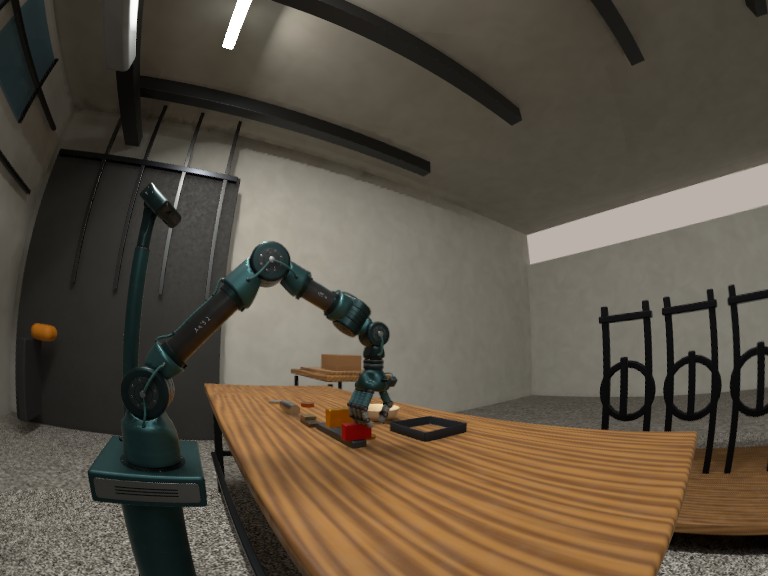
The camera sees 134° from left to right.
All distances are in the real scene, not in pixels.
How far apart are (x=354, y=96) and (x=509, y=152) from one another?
2.510 metres

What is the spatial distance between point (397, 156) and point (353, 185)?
920mm

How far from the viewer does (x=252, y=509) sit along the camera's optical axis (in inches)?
66.79

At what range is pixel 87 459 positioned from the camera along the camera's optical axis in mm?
1664

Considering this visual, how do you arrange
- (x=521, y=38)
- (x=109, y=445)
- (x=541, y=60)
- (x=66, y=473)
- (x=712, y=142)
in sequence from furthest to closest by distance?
(x=712, y=142), (x=541, y=60), (x=521, y=38), (x=66, y=473), (x=109, y=445)

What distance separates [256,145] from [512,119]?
11.580 ft

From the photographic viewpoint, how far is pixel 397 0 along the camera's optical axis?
6.986 feet

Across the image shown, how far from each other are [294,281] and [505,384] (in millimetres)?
6684

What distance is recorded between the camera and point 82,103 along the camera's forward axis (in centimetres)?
258.3

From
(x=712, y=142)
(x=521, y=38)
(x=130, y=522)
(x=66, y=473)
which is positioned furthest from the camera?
(x=712, y=142)

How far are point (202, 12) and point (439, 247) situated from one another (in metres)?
5.177

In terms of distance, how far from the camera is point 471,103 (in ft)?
11.526

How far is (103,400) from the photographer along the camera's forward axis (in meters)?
2.445

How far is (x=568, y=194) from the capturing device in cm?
558.3

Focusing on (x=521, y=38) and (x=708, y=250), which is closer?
(x=521, y=38)

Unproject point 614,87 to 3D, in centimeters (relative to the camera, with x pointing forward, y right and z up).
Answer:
(273.3, 278.5, 242.3)

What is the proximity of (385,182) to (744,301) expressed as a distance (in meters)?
5.226

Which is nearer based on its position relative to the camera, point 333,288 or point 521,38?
point 521,38

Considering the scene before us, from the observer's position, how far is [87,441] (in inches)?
79.17

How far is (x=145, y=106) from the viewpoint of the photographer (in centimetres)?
306.6

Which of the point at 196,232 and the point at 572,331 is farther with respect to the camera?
the point at 572,331

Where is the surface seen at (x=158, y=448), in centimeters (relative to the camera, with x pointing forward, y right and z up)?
(55.6, -51.1, -36.4)

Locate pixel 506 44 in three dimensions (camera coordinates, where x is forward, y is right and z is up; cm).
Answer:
(252.4, 124.8, 248.0)
